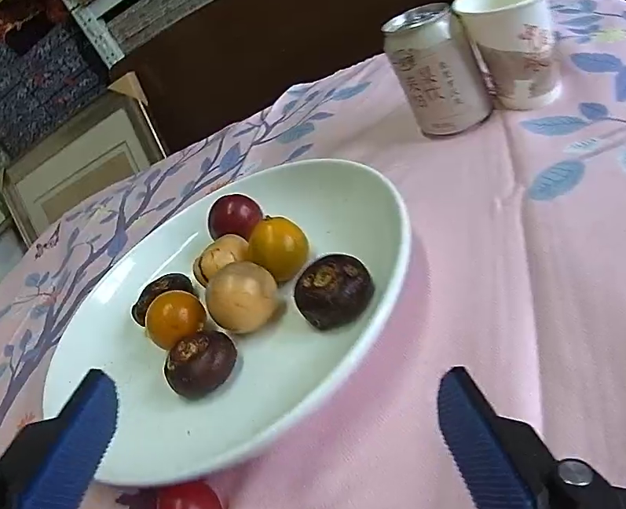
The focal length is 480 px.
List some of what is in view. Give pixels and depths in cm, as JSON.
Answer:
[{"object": "white oval ceramic plate", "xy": [151, 442], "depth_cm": 23.8}, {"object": "white paper cup", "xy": [509, 42], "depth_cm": 28.5}, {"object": "pale pink drink can", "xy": [438, 73], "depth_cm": 31.8}]

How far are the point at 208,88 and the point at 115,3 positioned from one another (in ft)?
1.16

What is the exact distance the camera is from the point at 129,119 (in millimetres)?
1173

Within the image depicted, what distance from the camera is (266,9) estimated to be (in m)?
1.03

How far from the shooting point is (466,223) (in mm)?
269

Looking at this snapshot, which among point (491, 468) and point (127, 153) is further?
point (127, 153)

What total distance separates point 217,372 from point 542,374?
0.16m

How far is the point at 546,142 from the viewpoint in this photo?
27.9 cm

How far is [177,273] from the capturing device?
1.097 ft

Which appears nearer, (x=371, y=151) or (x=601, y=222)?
(x=601, y=222)

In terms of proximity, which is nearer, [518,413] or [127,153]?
[518,413]

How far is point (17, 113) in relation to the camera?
1342mm

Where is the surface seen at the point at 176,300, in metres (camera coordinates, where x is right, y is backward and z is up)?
(-0.080, -0.277, -0.027)

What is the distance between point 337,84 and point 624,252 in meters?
0.41

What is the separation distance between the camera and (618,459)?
0.434ft

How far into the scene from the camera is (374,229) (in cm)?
27.7

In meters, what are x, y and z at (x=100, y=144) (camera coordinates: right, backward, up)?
(-0.586, -1.222, 0.304)

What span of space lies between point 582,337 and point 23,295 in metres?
0.60
